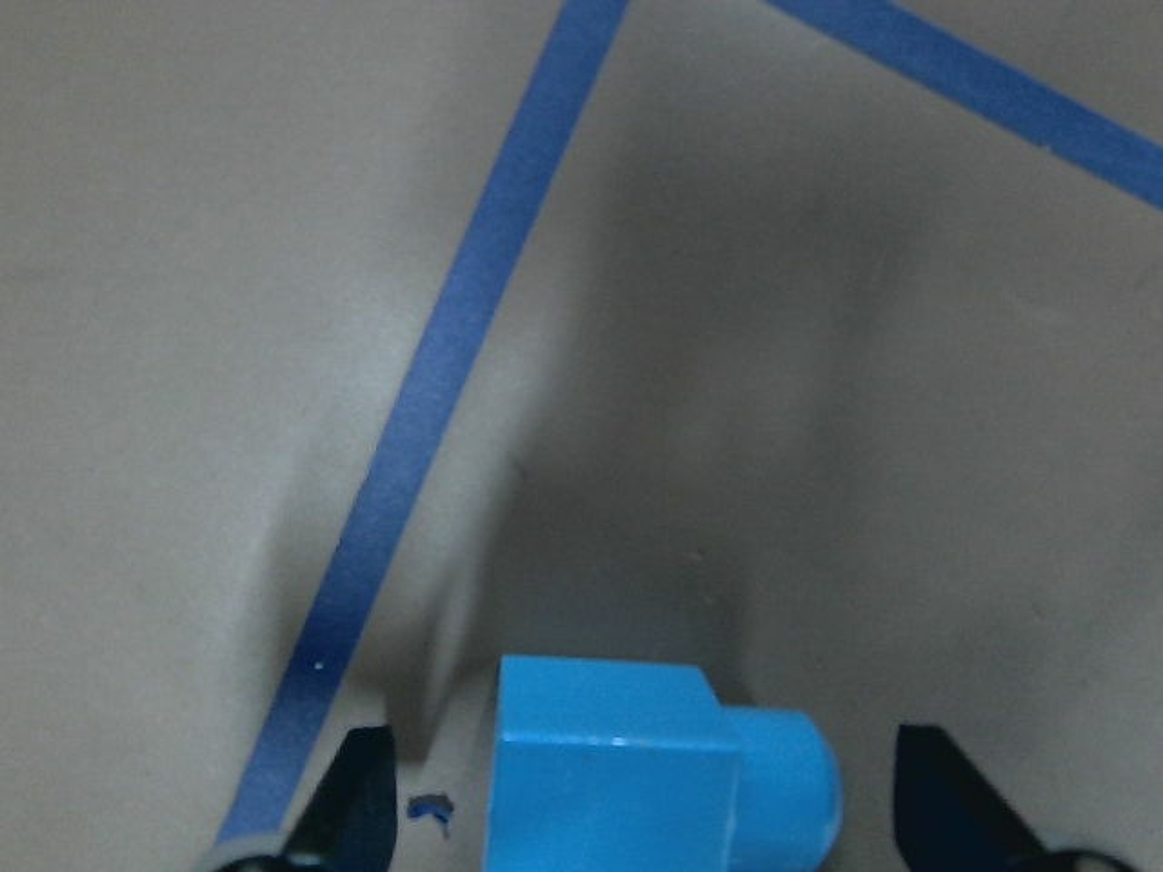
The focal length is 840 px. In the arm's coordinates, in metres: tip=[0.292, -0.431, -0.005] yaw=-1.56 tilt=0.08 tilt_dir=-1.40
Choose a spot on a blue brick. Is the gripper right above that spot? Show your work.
Blue brick: pixel (627, 771)
Where the gripper would land: (651, 741)
Error right in the image ~ -0.009 m
Error up in the image ~ 0.010 m, after correcting for the viewing angle (in raw pixels, the point is below the landing spot)
Image right, in the arm's axes = (cos(yaw), sin(yaw)) = (cos(-1.56), sin(-1.56)) = (0.011, -1.000)
Image up, in the arm's axes = (-sin(yaw), cos(yaw)) = (1.000, 0.011)
Move = error right * image right + error up * image up = -0.009 * (0.011, -1.000) + 0.010 * (1.000, 0.011) = (0.010, 0.009) m
Goal = tip + move = (0.292, -0.431) + (0.010, 0.009) = (0.302, -0.422) m
Distance to move = sqrt(0.010**2 + 0.009**2) = 0.013 m
Lined up (within 0.02 m)? 0.013 < 0.02, so yes
